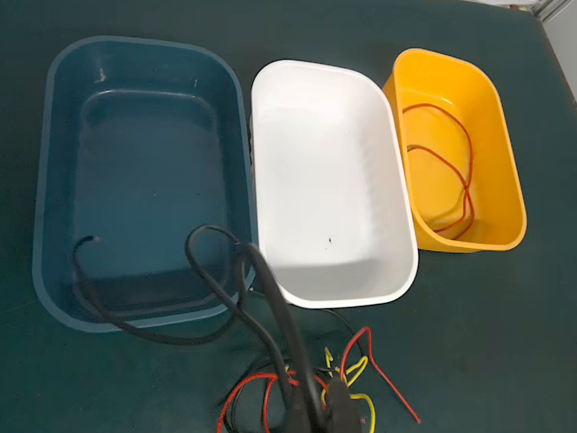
Which is the more faraway one, the spot at pixel (x=82, y=48) or the spot at pixel (x=435, y=275)? Answer: Looks like the spot at pixel (x=435, y=275).
What's the camera-distance offset of the spot at pixel (x=418, y=150) beyond the spot at pixel (x=323, y=302)? Answer: Approximately 0.164 meters.
Check which of the spot at pixel (x=269, y=420) and the spot at pixel (x=527, y=311) is farther from the camera. Answer: Looks like the spot at pixel (x=527, y=311).
